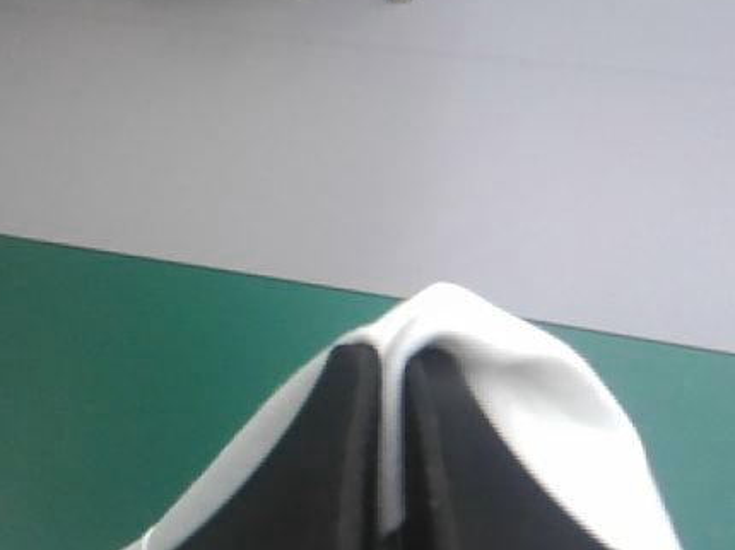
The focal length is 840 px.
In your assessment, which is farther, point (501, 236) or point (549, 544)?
point (501, 236)

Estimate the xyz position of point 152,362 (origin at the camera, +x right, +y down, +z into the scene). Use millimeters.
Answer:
(-175, 71, 709)

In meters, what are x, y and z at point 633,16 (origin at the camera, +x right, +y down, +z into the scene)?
(0.762, -0.741, 2.354)

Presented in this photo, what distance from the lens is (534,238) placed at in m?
1.744

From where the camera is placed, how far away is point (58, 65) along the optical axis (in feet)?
7.663

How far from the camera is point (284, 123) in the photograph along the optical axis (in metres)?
2.079

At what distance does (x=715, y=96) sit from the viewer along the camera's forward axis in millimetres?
2068

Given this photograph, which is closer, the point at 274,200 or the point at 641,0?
the point at 274,200

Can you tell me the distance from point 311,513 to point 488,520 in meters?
0.016

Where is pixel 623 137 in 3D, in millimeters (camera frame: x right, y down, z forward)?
(604, -324, 1968)

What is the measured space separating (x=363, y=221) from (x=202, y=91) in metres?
0.691

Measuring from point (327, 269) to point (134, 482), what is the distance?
3.605 ft

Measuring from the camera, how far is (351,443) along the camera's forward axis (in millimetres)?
92

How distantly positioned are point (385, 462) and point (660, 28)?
96.35 inches

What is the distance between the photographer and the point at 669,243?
1715mm

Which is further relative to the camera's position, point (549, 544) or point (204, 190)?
point (204, 190)

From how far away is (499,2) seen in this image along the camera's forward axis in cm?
243.9

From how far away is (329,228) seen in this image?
180.2 cm

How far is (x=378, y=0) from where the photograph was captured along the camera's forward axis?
97.98 inches

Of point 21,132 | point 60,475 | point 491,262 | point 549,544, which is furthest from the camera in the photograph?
point 21,132

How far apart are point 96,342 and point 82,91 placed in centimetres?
168.9

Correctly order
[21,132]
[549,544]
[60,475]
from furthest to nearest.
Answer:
1. [21,132]
2. [60,475]
3. [549,544]

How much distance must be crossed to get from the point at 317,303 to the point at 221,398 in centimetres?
12.1
